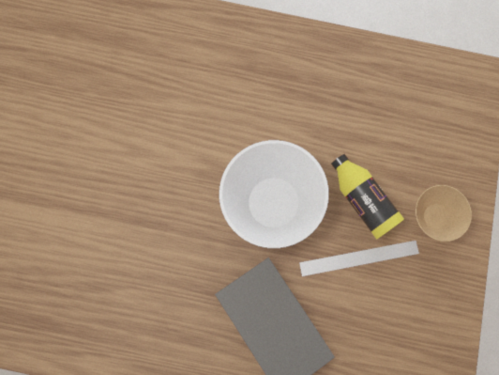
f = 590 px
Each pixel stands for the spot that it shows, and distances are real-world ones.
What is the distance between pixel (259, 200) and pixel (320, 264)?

15.2 cm.

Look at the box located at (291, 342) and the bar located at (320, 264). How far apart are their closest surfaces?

3.0 cm.

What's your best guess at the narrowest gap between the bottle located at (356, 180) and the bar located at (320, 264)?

1.7 cm.

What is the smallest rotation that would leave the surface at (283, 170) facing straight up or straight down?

65 degrees.

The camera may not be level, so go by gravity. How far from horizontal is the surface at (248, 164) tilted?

66 degrees.

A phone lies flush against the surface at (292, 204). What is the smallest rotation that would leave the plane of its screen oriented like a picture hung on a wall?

90 degrees.

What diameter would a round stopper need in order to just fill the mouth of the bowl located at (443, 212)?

9.3 cm.

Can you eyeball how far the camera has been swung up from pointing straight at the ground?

12 degrees.

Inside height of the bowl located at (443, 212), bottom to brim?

4.3 cm.

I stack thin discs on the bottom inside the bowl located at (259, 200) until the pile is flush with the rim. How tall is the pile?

8.8 cm.

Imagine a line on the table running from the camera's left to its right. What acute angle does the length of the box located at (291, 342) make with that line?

57 degrees.

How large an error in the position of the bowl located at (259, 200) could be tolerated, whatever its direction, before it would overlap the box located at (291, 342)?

3.5 cm.

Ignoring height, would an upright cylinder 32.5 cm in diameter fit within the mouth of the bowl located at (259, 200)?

No.

